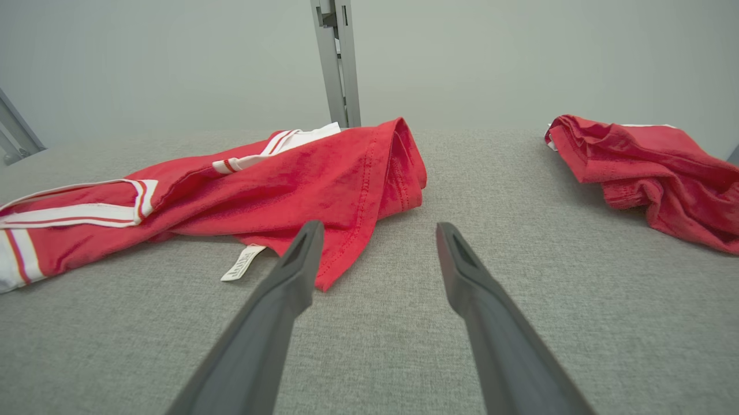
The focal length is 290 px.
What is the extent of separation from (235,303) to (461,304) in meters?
0.157

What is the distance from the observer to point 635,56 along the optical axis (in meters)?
0.557

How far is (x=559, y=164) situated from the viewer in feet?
0.955

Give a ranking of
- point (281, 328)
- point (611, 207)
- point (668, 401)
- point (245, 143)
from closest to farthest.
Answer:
point (281, 328)
point (668, 401)
point (611, 207)
point (245, 143)

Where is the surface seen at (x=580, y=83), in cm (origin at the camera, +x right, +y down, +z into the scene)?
(45.1, -26.6, 60.0)

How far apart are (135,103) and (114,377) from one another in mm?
852

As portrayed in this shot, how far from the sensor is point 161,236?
22.9 centimetres

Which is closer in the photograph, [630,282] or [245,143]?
[630,282]

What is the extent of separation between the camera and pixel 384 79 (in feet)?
2.121

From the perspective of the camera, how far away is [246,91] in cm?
69.7

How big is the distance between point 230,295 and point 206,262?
0.040 m

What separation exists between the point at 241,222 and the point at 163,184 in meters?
0.073

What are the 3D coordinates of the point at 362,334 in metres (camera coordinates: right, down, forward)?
(-0.004, 0.074, 0.166)

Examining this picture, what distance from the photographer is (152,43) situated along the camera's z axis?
0.646 meters

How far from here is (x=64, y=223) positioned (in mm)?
226

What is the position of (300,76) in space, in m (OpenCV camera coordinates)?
(-0.163, -0.304, 0.664)

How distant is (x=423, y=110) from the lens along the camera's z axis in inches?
26.80

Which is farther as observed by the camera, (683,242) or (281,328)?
(683,242)

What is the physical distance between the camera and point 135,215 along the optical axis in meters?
0.211

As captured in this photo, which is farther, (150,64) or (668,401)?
(150,64)

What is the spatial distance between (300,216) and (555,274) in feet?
0.584

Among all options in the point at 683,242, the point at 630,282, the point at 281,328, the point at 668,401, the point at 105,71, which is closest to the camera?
the point at 281,328
